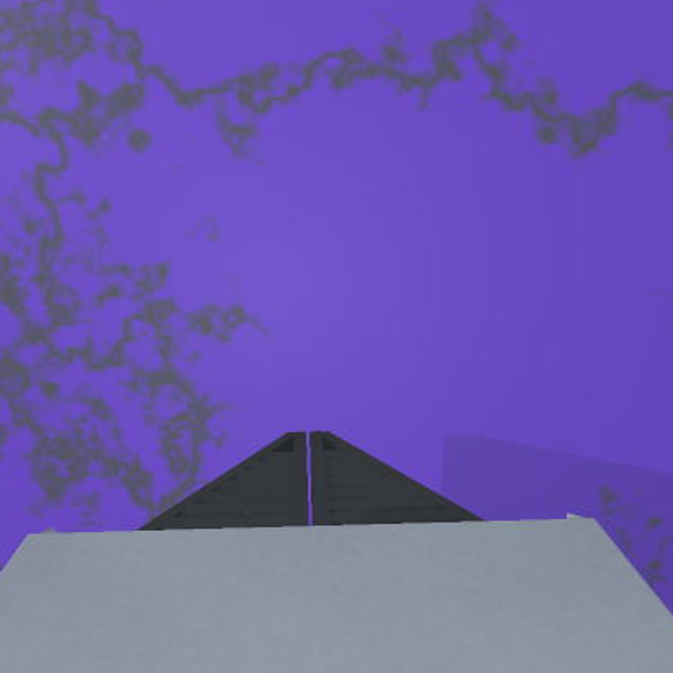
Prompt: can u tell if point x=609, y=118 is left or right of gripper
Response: right

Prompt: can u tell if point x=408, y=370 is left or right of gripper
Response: right

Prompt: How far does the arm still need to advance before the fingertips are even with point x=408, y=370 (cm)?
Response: roughly 3.3 centimetres

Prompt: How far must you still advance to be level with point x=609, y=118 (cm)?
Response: roughly 3.3 centimetres

